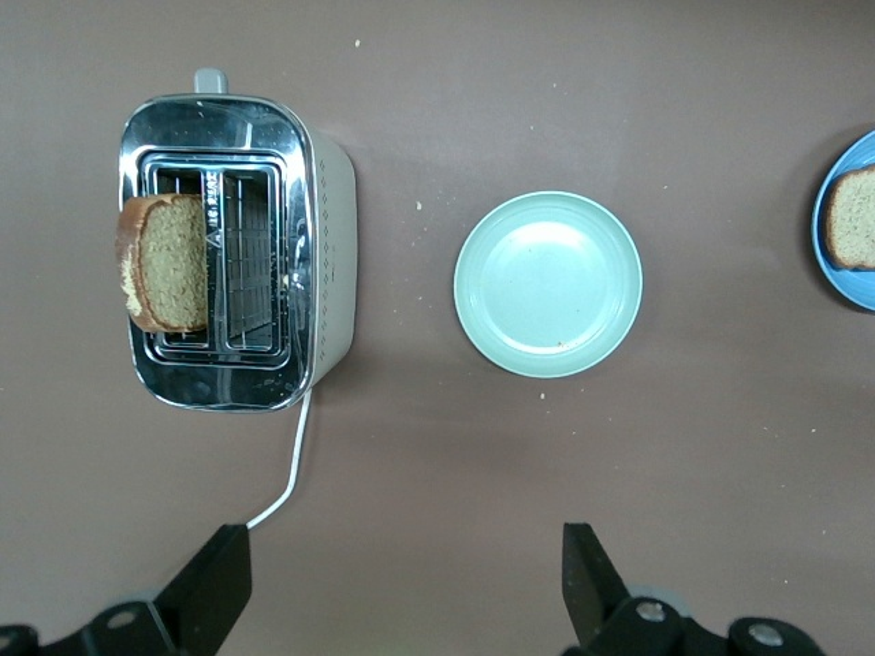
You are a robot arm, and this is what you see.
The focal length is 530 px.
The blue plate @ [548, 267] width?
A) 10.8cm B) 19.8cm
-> B)
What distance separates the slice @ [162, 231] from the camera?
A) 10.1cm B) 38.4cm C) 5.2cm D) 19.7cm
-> B)
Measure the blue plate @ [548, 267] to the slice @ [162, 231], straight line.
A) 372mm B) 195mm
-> A)
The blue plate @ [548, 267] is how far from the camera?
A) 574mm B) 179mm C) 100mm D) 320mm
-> A)
